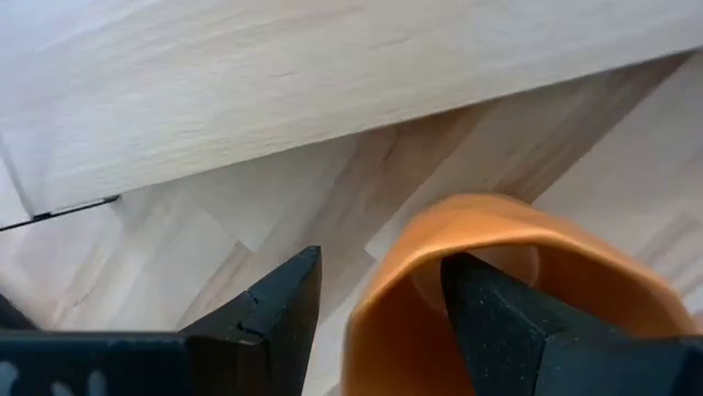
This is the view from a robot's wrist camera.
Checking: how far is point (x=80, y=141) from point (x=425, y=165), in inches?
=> 6.3
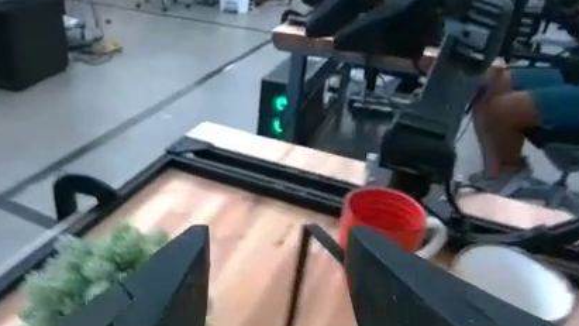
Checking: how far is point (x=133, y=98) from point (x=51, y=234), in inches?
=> 118.6
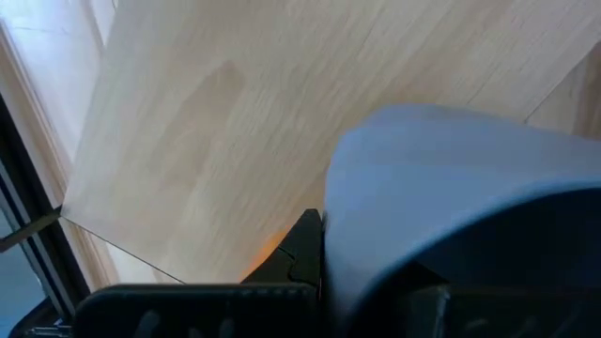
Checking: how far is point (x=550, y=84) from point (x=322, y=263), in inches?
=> 5.4
